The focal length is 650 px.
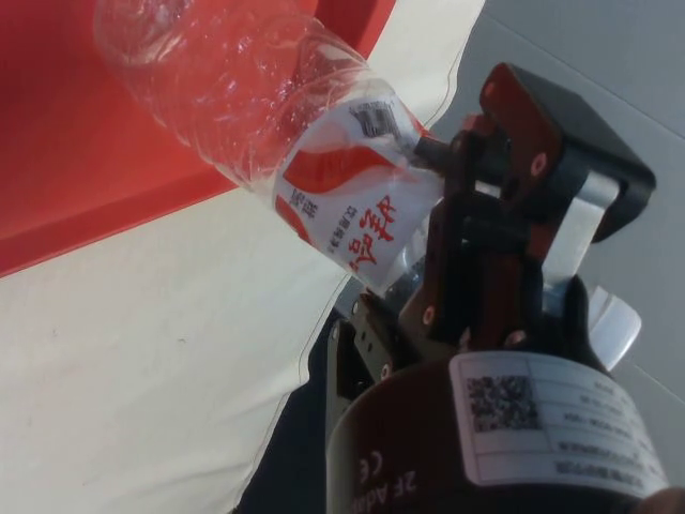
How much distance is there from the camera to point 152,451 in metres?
0.64

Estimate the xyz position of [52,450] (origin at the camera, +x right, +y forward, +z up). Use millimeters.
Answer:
(-211, 475, -131)

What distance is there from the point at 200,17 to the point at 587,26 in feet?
3.48

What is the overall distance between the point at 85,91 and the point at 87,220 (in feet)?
0.24

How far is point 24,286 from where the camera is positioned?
33.6cm

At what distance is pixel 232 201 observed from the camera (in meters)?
0.45

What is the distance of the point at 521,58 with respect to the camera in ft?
4.00

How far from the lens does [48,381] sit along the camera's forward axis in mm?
412

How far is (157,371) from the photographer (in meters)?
0.53

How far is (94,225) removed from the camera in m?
0.33

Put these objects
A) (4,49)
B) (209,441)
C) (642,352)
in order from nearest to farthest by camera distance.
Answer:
(4,49)
(209,441)
(642,352)

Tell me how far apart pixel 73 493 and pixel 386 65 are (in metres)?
0.43

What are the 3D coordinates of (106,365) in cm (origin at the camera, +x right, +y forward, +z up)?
(-16.6, 45.6, -6.8)

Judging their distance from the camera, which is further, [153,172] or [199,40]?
[153,172]

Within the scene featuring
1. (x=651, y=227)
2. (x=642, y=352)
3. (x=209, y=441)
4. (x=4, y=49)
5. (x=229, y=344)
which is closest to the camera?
(x=4, y=49)

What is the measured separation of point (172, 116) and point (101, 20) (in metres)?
0.05

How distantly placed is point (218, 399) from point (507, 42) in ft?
2.90

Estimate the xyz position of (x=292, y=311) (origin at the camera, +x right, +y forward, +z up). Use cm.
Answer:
(-5.5, 69.5, -4.5)

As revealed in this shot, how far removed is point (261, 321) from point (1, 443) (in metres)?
0.27

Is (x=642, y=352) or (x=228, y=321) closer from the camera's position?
(x=228, y=321)

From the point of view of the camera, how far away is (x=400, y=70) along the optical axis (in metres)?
0.52

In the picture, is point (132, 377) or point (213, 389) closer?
point (132, 377)

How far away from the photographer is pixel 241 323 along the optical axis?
0.60 meters
